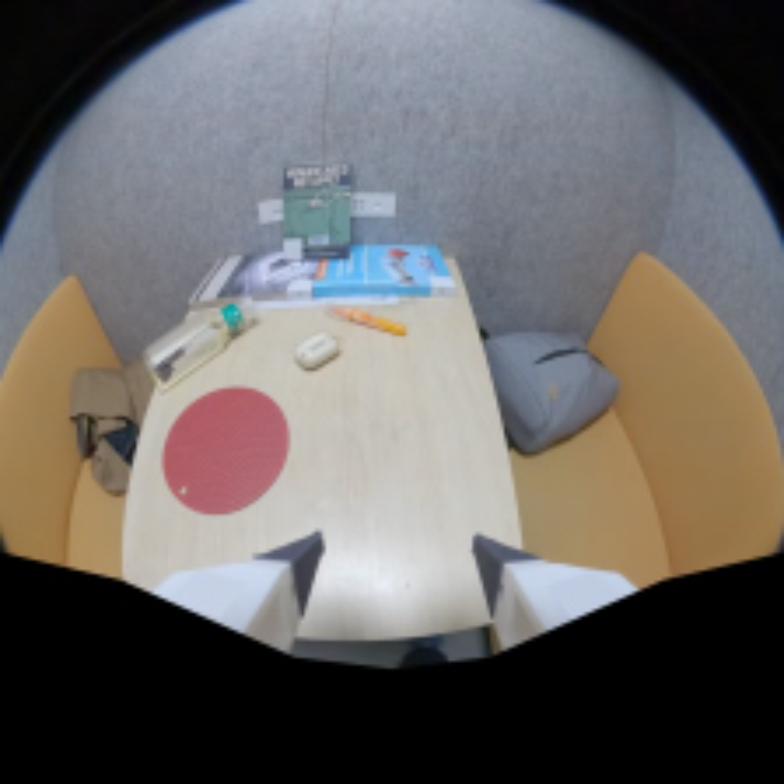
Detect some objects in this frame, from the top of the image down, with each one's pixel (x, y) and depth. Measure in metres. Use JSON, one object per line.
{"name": "green book", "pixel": [316, 197], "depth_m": 0.494}
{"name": "blue book", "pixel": [404, 271], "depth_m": 0.553}
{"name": "orange pen", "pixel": [358, 316], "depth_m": 0.462}
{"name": "clear bottle", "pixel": [201, 337], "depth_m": 0.374}
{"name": "white earbud case", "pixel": [320, 348], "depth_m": 0.396}
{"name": "gray bag", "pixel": [547, 390], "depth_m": 0.589}
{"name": "red round placemat", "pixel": [225, 449], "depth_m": 0.311}

